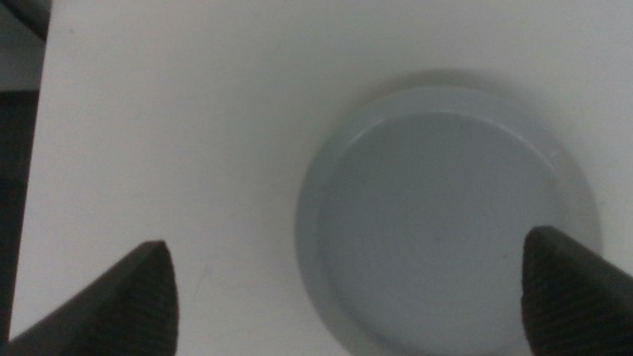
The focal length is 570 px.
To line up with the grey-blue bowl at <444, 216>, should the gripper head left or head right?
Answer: right
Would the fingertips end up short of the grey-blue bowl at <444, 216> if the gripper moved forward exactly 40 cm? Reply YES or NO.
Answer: NO
